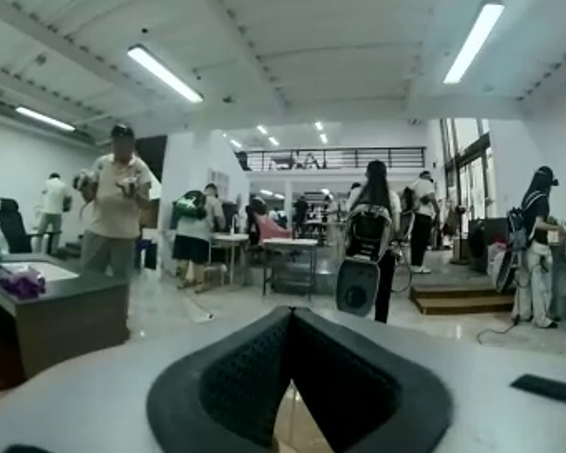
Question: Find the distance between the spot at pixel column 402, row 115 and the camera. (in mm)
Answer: about 3303 millimetres

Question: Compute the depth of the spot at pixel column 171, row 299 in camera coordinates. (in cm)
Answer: about 292.0 centimetres

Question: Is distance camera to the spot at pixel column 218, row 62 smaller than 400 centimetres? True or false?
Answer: true

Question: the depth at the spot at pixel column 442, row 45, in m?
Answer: about 1.895 metres

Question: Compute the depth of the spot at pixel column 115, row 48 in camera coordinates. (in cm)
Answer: about 212.0 centimetres

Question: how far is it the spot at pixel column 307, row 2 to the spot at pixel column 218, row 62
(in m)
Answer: about 1.357 metres

